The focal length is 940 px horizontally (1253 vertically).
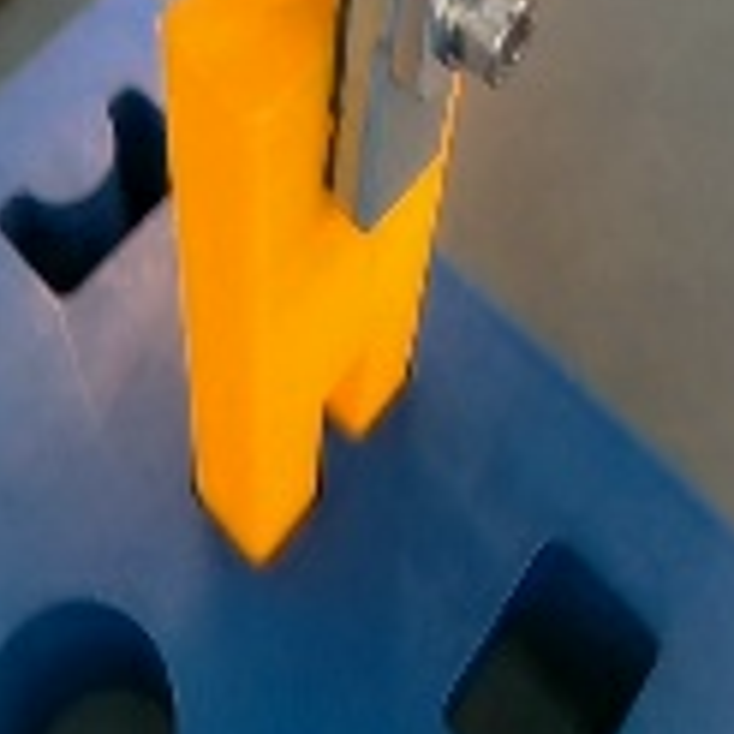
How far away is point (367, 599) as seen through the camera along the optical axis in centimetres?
20.4

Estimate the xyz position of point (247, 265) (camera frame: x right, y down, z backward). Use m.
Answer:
(-0.018, -0.011, -0.138)

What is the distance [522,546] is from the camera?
0.694 feet

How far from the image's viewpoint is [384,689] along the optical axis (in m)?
0.20

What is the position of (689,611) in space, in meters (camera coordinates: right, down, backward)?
(0.067, 0.039, -0.209)

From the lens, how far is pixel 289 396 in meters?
0.17

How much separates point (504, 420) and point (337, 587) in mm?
50

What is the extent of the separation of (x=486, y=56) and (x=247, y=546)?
114mm

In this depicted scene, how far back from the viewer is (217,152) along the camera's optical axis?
0.13m

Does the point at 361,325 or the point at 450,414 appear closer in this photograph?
the point at 361,325

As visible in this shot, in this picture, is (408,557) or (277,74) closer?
(277,74)

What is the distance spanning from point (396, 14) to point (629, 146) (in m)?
0.23

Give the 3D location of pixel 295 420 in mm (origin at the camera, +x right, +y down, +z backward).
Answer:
(-14, 7, -177)

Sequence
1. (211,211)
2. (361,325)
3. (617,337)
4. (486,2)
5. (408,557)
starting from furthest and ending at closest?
(617,337), (408,557), (361,325), (211,211), (486,2)

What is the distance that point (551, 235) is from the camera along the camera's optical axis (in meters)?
0.31

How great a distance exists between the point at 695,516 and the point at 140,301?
0.13 metres

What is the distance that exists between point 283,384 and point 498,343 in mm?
81

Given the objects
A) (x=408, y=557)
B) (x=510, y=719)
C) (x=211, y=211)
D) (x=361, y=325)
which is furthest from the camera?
(x=510, y=719)

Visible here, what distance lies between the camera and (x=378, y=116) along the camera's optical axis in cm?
12.4

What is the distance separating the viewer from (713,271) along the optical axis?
30.7 cm

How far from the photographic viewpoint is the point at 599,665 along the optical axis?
0.23 metres

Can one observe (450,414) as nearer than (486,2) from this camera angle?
No

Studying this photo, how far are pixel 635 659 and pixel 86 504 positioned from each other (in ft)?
0.41
